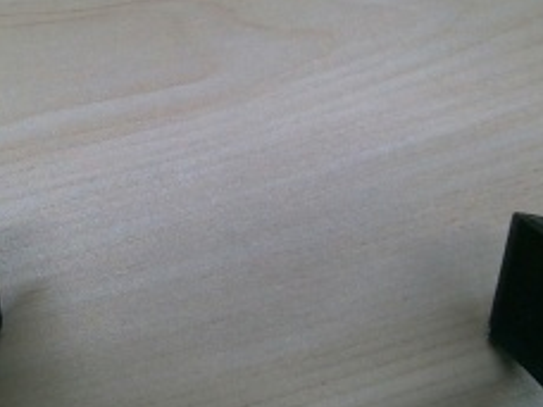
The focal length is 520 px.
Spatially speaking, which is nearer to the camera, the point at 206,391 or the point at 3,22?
the point at 206,391

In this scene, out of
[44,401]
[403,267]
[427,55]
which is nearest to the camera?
[44,401]

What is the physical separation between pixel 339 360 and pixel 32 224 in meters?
0.067

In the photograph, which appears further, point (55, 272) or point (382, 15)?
point (382, 15)

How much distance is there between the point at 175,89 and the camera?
0.121 meters

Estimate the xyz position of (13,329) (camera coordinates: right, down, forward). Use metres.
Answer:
(-0.049, 0.024, 0.092)

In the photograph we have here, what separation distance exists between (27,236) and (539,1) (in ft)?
0.463

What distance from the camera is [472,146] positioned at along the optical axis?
12.3cm

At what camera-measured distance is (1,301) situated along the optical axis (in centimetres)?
9.4

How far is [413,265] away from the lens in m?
0.108

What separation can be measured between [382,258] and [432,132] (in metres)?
0.034

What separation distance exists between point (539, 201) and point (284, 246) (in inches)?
2.20

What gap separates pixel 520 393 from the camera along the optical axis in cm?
10.0

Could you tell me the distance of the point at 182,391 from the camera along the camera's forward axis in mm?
92

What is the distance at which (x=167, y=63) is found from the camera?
0.408ft

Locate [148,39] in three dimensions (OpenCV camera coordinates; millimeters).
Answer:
(-31, -41, 127)

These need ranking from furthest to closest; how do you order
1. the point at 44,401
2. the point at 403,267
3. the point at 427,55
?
the point at 427,55 → the point at 403,267 → the point at 44,401

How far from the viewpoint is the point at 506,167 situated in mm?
121

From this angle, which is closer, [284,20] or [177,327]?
[177,327]

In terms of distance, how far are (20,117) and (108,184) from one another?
0.092 ft

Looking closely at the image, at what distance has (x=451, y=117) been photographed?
126 mm

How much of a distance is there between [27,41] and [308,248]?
0.282 feet

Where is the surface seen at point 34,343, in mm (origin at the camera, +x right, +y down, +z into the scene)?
(-44, 26, 92)
